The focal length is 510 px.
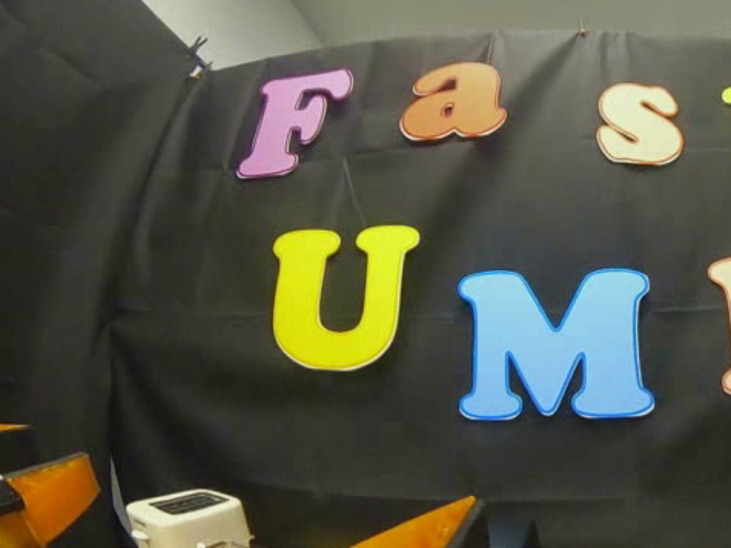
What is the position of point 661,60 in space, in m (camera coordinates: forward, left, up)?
(0.878, -0.600, 0.571)

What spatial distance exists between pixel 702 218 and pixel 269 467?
1016 mm

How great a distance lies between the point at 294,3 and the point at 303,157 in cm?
200.8

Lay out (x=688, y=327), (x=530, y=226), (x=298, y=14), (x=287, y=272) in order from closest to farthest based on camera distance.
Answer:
(x=688, y=327) < (x=530, y=226) < (x=287, y=272) < (x=298, y=14)

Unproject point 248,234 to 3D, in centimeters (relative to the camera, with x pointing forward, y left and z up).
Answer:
(112.0, 27.9, 10.0)

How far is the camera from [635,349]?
0.702 meters

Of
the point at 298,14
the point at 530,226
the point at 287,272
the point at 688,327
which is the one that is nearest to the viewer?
the point at 688,327

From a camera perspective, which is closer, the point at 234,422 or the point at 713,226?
the point at 713,226

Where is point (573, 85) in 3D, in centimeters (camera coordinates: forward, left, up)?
(92.3, -40.2, 46.6)

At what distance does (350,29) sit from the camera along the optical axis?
261.9cm

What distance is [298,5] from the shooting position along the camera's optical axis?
8.239 ft

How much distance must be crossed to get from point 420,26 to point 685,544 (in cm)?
283.6

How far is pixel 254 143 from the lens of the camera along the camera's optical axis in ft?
3.869

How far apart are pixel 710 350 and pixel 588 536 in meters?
0.418

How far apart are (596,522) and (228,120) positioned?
1.323 meters

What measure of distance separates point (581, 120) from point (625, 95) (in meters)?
0.121

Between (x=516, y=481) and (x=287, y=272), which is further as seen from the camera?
(x=287, y=272)

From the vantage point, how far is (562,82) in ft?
3.072

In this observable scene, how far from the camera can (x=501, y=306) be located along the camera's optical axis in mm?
824

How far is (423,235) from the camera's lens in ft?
3.067

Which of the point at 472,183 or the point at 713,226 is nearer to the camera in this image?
the point at 713,226

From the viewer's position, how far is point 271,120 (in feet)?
3.869

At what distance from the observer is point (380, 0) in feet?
7.786
